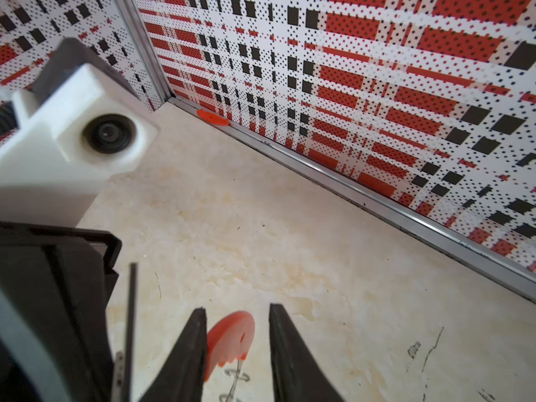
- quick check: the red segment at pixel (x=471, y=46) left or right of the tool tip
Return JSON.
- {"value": "right"}
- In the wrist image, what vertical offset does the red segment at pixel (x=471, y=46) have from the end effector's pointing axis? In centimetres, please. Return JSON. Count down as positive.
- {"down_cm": -11.3}
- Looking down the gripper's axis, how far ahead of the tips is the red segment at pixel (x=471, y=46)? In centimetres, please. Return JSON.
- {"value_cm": 21.2}
